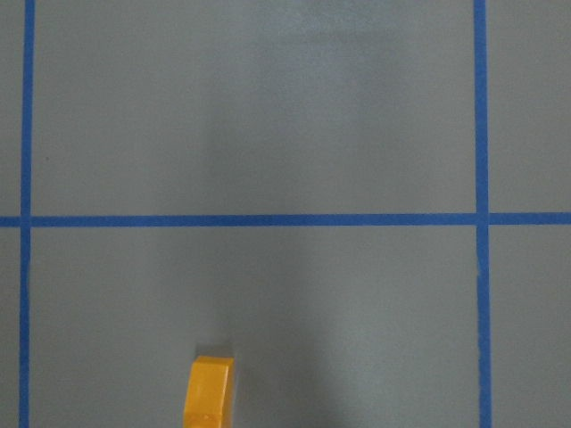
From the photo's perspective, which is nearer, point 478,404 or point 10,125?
point 478,404

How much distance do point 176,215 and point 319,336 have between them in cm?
16.2

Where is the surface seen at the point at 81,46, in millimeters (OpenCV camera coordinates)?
(-185, -150, 371)

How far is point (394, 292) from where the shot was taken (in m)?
0.344

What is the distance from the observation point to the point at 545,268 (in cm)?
33.4

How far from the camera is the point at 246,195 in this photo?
356 mm

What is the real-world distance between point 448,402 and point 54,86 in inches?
17.23

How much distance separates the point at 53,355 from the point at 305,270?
0.238 m

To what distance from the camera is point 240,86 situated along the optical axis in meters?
0.358

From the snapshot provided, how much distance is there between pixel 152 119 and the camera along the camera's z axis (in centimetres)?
36.4

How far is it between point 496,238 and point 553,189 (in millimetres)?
61

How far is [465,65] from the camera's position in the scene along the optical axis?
13.49 inches

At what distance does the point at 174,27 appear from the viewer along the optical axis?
0.364m

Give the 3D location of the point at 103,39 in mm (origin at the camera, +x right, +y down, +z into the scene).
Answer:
(-165, -155, 370)

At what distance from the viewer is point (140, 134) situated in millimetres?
365

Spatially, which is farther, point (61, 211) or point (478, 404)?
point (61, 211)

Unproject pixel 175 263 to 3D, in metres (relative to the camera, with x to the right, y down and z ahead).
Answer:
(-0.097, 0.044, 0.360)

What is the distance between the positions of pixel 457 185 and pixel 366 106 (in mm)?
100

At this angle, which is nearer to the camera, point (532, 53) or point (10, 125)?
point (532, 53)

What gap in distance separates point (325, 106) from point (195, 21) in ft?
0.450

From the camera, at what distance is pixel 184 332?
358 millimetres
